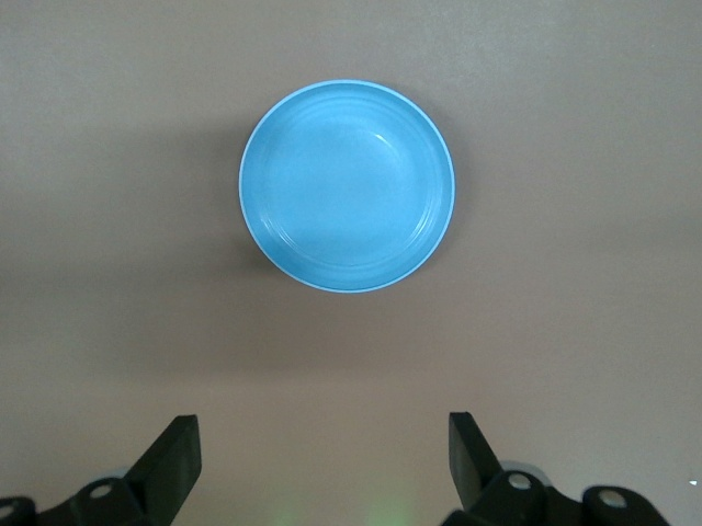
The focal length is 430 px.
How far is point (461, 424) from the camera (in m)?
0.137
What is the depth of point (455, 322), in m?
0.457
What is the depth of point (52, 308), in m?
0.480
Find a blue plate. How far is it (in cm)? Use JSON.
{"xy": [347, 189], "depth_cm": 40.4}
